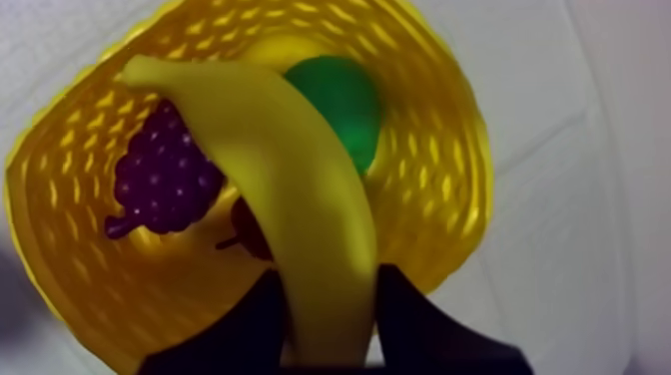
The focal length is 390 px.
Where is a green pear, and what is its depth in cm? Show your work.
Pixel: (344, 101)
Opposite edges: (313, 58), (378, 141)
Size in pixels = sqrt((378 - 313)**2 + (141 - 58)**2) = 105 px
True size ~ 5.6 cm
Distance from the camera = focal length * true size / size in pixels = 390 * 5.6 / 105 = 20.8 cm
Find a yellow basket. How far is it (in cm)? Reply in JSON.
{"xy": [60, 289], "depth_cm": 14.6}
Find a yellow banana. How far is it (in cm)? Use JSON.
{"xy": [290, 170], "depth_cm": 10.2}
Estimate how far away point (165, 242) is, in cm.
21.9
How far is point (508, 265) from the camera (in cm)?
31.5
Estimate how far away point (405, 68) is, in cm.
18.3
